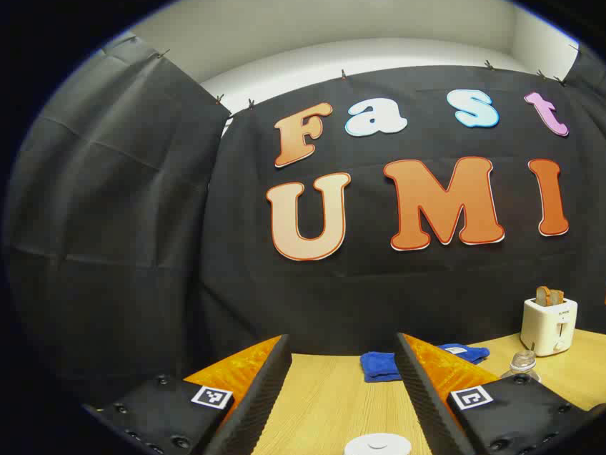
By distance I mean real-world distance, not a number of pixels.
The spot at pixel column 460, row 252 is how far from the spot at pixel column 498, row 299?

22.6 cm.

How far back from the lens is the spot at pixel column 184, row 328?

63.5 cm.

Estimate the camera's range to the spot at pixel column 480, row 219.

54.4 cm.

